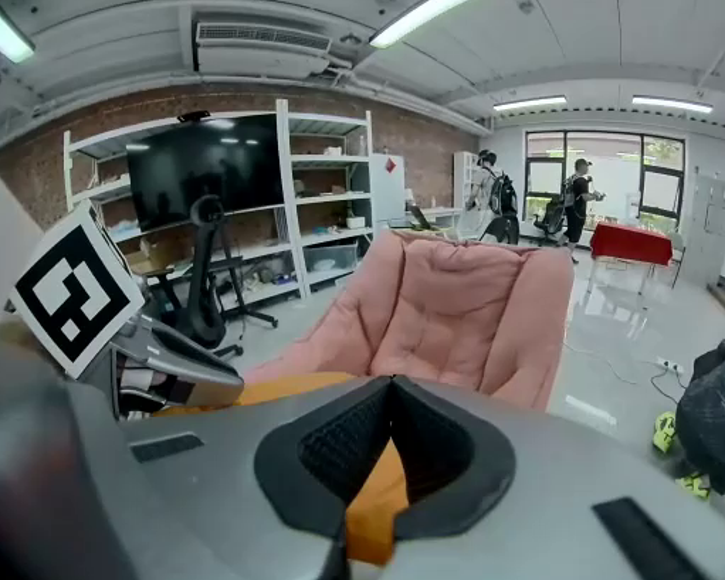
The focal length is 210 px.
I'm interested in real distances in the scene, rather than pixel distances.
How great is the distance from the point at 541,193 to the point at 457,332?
528.3cm

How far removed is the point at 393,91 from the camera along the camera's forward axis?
7.481 feet

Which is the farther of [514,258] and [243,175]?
[243,175]

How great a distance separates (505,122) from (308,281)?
17.448ft

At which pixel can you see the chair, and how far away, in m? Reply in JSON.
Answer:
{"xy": [461, 311], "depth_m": 0.570}

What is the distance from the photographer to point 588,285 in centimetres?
175.5

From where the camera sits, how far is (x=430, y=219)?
311.8 centimetres

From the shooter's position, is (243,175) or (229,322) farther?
(229,322)

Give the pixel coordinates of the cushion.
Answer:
[280, 390]

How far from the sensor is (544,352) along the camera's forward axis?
328 millimetres

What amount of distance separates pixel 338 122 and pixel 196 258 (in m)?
1.97

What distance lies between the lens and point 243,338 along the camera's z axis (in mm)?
1742

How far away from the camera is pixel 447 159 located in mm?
3777

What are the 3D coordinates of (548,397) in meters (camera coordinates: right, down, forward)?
(0.330, 0.208, 0.288)

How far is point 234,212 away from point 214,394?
6.184 ft

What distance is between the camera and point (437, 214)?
10.464 feet

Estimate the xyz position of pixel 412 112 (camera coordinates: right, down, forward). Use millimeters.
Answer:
(789, -3122, 3006)

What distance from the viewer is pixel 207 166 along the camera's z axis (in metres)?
1.39
